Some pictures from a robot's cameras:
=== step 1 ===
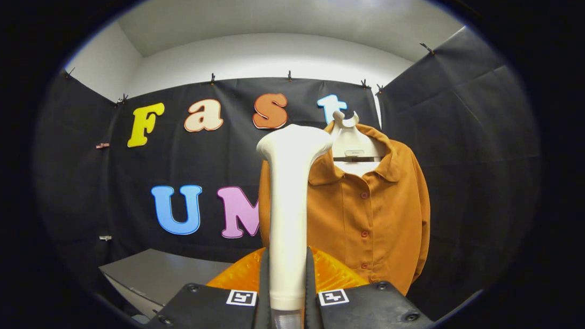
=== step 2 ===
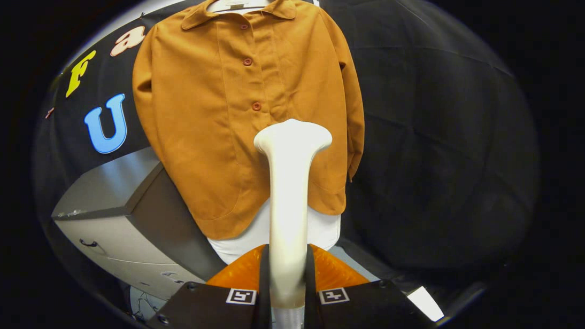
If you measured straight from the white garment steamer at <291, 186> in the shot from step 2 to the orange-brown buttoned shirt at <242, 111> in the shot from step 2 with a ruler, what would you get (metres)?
0.197
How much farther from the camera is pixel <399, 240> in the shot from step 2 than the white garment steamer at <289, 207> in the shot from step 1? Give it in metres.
0.525
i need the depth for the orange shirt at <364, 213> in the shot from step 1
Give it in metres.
0.327
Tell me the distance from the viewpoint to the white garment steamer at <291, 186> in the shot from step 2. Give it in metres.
0.136
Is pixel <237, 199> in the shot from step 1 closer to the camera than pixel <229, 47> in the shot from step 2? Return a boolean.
False
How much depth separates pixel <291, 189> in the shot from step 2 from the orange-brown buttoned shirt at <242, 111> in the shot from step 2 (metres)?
0.134
